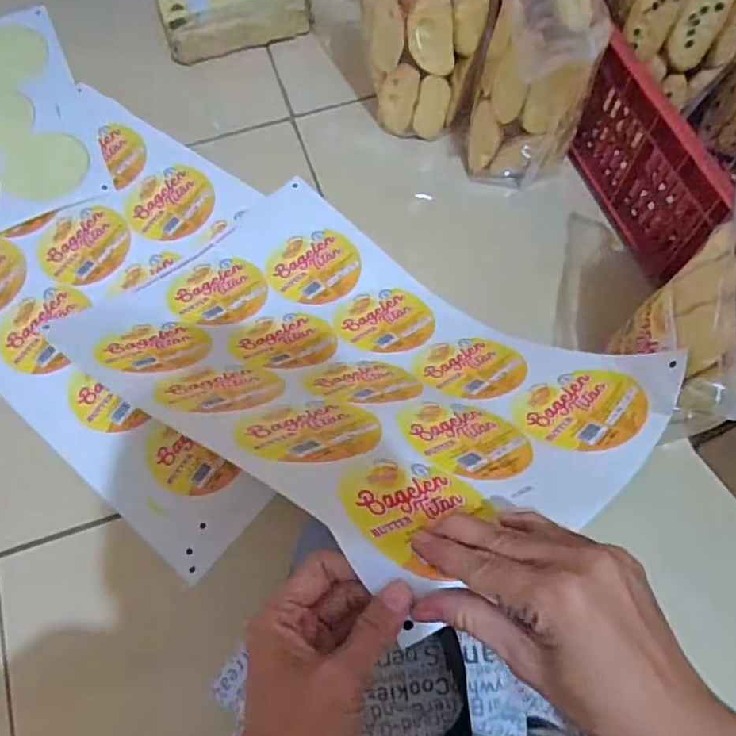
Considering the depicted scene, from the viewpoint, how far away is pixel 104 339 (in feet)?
1.763

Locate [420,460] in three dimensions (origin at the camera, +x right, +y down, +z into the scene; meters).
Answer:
(0.035, 0.061, 0.395)

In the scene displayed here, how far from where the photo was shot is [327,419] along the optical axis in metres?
0.420

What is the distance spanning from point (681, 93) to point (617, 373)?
32.8 centimetres

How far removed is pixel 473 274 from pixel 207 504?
0.361 m

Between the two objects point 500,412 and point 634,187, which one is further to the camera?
point 634,187

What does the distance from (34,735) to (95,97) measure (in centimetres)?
66.6

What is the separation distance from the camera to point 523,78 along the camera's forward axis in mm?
532

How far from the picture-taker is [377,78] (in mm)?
636

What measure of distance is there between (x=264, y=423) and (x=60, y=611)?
11.40 inches

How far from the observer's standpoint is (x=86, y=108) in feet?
2.329

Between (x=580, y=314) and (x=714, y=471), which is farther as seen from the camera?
(x=580, y=314)

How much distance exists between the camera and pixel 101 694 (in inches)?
19.71

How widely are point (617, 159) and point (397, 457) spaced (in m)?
0.440

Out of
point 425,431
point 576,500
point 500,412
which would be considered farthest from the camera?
point 500,412

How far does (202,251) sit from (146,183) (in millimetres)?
115

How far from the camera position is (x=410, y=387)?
0.492 metres

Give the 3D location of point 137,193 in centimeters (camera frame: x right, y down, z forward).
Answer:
(-25.6, -19.4, 66.9)

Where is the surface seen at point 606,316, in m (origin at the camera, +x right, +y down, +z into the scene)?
(0.243, -0.053, 0.614)

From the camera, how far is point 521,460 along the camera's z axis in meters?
0.420

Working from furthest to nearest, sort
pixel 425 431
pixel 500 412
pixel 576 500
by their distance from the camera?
pixel 500 412 → pixel 425 431 → pixel 576 500

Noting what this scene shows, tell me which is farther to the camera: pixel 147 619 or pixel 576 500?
pixel 147 619

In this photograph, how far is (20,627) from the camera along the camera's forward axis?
20.39 inches
